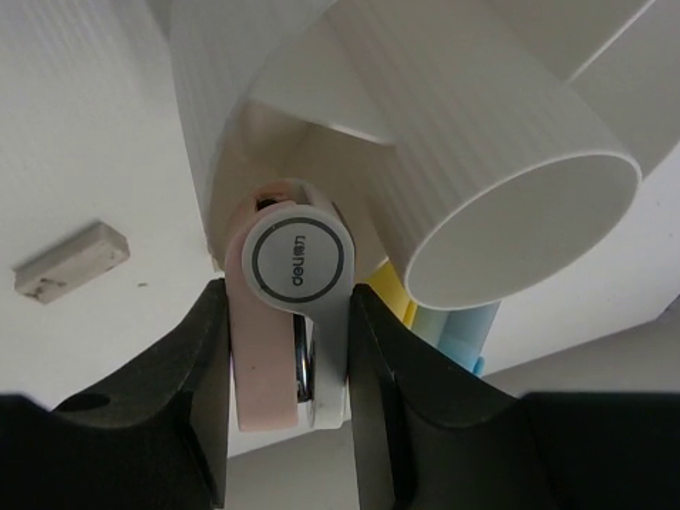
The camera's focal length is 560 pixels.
Input: narrower than 1cm, the tan eraser? (yes/no)
Output: no
Input: The white organiser is how far from the camera? In cm, please. A rough figure will do.
Output: 10cm
Input: Depth check: which is nearer the camera, the light blue marker or the tan eraser?
Output: the light blue marker
Input: wondering how long the tan eraser is
In cm, please. A rough figure will do.
Output: 6cm
Input: How far would I have to move to get from the white organiser located at (306,14) to the round white cap located at (295,260) in a straight line? In cm, please. A rough figure will do.
Output: 5cm
